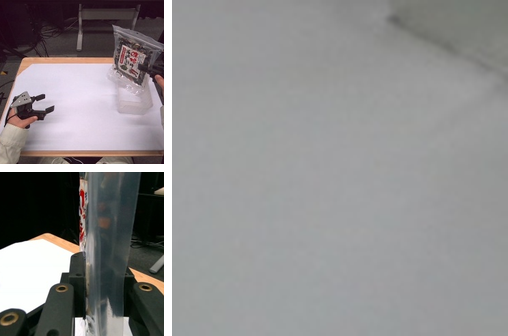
Operator: closer to camera: the surface at (449, 18) or the surface at (284, 277)?
Robot: surface at (284, 277)
Operator: Estimate how far the surface at (449, 18) lies from the surface at (268, 32) in the physical scene. I need it in cm.
Robot: 10.8
Operator: In this picture, how far from the camera is the surface at (307, 143)? I need it in cm.
Robot: 34.4
Operator: the depth at the surface at (294, 176)? I need it in cm.
Robot: 31.9
Operator: Say whether the surface at (483, 327) is located less than 63 centimeters from the camera that shot this.
Robot: yes
Operator: Tell me which of the surface at (268, 32) and the surface at (375, 330) is more distant from the lens.
Robot: surface at (268, 32)
